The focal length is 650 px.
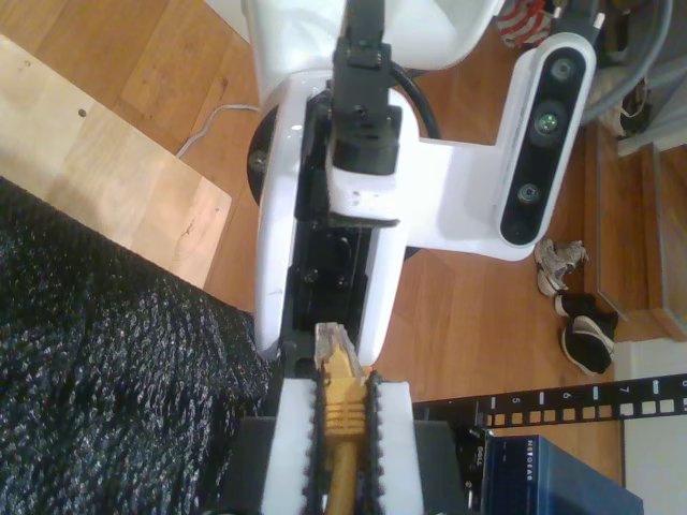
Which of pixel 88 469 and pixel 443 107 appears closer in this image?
pixel 88 469

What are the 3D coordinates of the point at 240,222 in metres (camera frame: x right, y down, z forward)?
(-0.298, -0.088, 1.766)

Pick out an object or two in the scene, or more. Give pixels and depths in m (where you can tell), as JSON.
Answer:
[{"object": "clear plug", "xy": [331, 344]}, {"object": "blue network switch", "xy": [554, 473], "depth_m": 0.515}]

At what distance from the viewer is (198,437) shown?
0.689 feet

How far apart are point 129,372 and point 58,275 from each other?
9.0 centimetres

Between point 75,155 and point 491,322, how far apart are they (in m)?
2.116

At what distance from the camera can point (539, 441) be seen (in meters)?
0.509

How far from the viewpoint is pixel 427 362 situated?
2178 mm

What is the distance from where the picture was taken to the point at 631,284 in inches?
122.26

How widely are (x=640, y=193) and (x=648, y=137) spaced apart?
389 mm

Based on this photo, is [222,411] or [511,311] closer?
[222,411]

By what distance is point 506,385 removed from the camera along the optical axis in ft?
8.286

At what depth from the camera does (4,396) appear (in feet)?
1.424

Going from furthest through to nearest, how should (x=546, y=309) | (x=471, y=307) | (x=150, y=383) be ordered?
(x=546, y=309) → (x=471, y=307) → (x=150, y=383)

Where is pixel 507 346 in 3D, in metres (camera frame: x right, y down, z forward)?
(0.616, 0.359, 2.590)

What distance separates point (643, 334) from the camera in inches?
123.33

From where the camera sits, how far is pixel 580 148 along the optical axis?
3.280 m

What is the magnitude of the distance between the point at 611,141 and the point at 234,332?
3.171m
